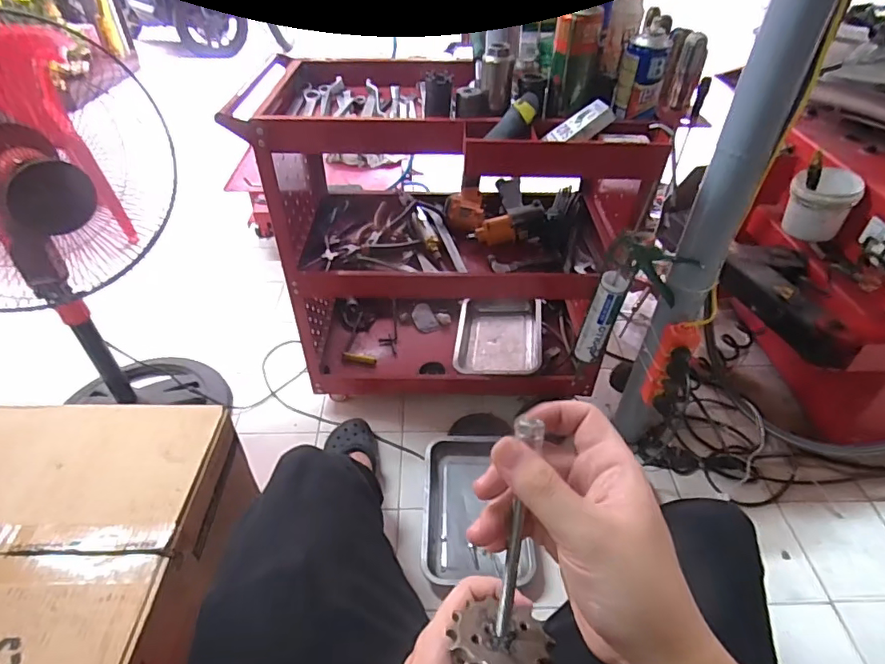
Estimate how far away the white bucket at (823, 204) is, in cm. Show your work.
Opposite edges: (788, 197), (863, 197)
Physical size across the line of sight ≈ 16.2 cm
Apparent size = 863 - 788 = 75 px
Focal length ≈ 510 px
Depth = focal length × physical size / apparent size = 510 × 16.2 / 75 = 110.2 cm
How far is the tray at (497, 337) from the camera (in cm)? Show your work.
Opposite edges: (455, 337), (541, 337)
Physical size across the line of sight ≈ 22.4 cm
Apparent size = 541 - 455 = 86 px
Depth = focal length × physical size / apparent size = 510 × 22.4 / 86 = 132.8 cm
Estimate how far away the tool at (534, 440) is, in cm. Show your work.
Opposite edges: (527, 416), (506, 637)
Physical size across the line of sight ≈ 11.7 cm
Apparent size = √((527 - 506)² + (637 - 416)²) = 222 px
Depth = focal length × physical size / apparent size = 510 × 11.7 / 222 = 26.9 cm
